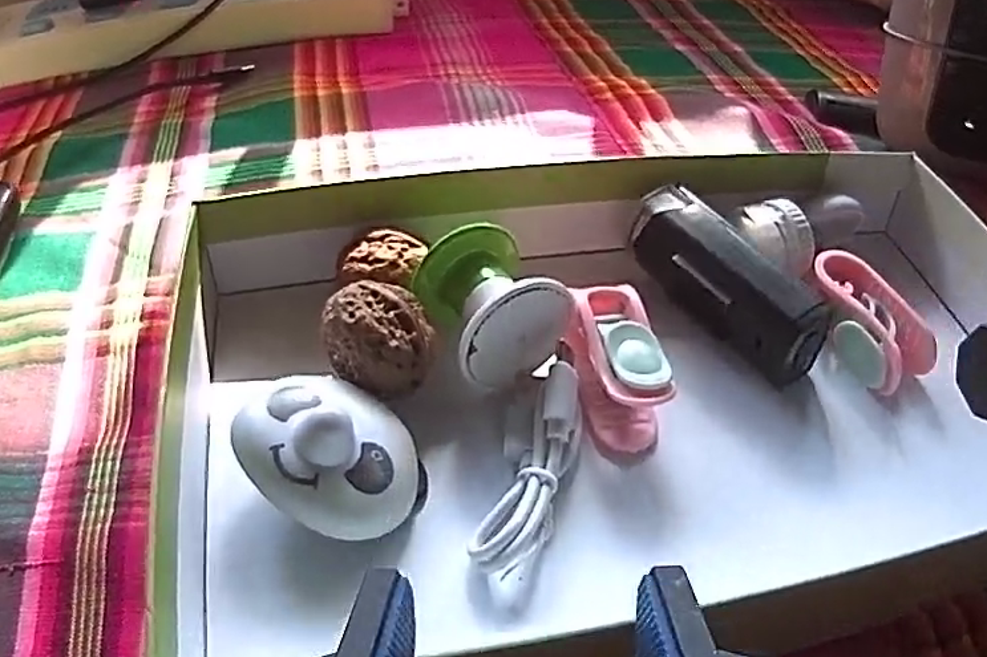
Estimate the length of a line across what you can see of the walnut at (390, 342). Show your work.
True size ≈ 3.1 cm
Endpoints: (322, 308), (432, 363)
Size in pixels = √((432 − 322)² + (363 − 308)²) = 123 px
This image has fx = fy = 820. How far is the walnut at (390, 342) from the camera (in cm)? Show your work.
Depth = focal length × true size / size in pixels = 820 × 3.1 / 123 = 20.7 cm
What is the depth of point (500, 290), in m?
0.203
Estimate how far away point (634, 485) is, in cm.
19.9
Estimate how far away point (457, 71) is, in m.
0.359
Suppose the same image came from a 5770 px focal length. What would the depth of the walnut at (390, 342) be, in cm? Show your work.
Depth = focal length × true size / size in pixels = 5770 × 3.1 / 123 = 145.4 cm
